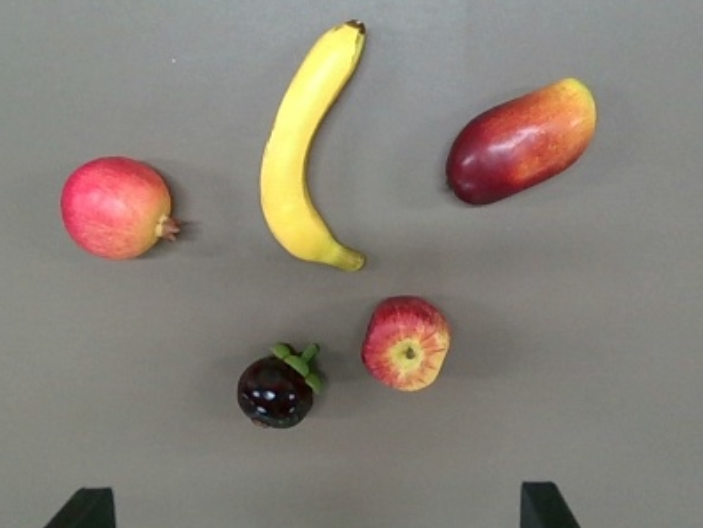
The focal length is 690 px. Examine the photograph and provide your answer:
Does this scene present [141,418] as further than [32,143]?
Yes

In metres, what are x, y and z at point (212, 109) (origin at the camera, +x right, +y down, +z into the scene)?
(-0.108, -0.120, 0.534)

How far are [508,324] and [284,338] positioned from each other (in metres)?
0.186

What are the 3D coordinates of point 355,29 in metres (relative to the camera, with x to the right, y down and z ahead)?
(0.003, -0.170, 0.492)

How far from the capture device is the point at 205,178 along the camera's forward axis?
549 mm

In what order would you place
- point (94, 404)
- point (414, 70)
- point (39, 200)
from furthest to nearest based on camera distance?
point (94, 404), point (39, 200), point (414, 70)

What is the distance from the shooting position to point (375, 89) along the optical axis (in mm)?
525

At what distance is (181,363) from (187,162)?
171mm

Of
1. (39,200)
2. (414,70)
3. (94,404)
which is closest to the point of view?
(414,70)

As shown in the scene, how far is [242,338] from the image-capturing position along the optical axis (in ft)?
1.911

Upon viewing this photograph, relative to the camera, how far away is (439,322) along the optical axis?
0.523 m

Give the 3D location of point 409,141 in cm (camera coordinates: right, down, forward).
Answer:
(4.5, -9.6, 53.4)

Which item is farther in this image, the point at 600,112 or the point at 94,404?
the point at 94,404

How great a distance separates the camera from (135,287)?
57.5 centimetres

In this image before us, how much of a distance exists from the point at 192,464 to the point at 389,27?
40.7 centimetres

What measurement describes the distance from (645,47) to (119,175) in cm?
40.1

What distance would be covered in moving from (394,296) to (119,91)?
271 millimetres

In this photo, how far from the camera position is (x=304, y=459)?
0.610 meters

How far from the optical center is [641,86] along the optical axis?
0.515 m

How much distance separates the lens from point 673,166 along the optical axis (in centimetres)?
52.9

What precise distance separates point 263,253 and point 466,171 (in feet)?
0.588

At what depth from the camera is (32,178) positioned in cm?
55.4
